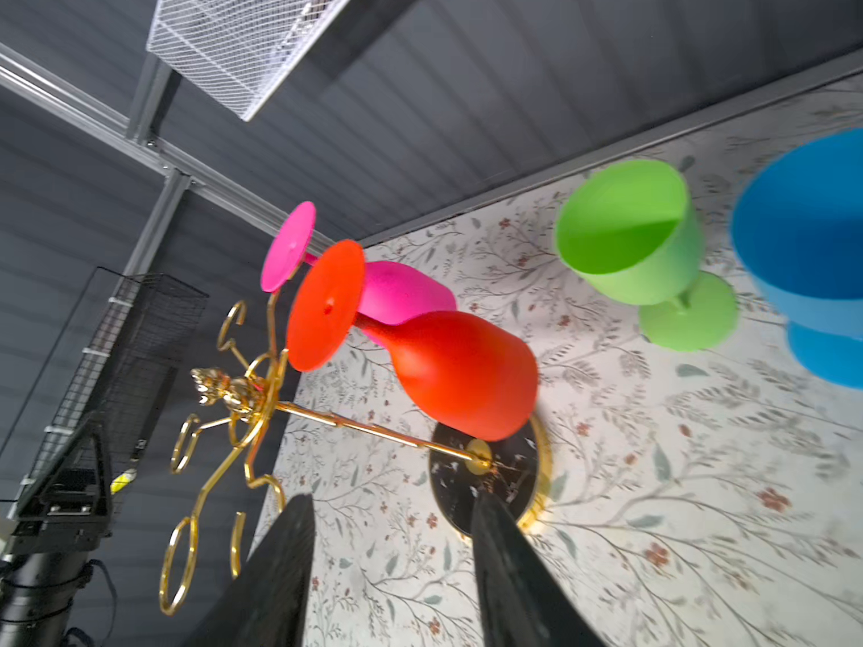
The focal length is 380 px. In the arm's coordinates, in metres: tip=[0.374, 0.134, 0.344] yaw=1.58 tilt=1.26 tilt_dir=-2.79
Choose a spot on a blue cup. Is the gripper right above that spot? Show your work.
Blue cup: at (848, 215)
Going straight down, the gripper lands at: (715, 574)
Gap right in the picture ≈ 0.150 m
Gap up in the picture ≈ 0.144 m
Picture right, in the arm's axes = (cos(yaw), sin(yaw)) = (cos(1.58), sin(1.58)) = (-0.009, 1.000)
Picture up, in the arm's axes = (-sin(yaw), cos(yaw)) = (-1.000, -0.009)
Move = gap right * picture right + gap up * picture up = 0.150 * (-0.009, 1.000) + 0.144 * (-1.000, -0.009) = (-0.145, 0.149) m
Target = tip + move = (0.374, 0.134) + (-0.145, 0.149) = (0.229, 0.283) m
Length of the move = sqrt((-0.145)^2 + 0.149^2) = 0.208 m
Lined up (within 0.02 m)? 0.208 >= 0.02, so no
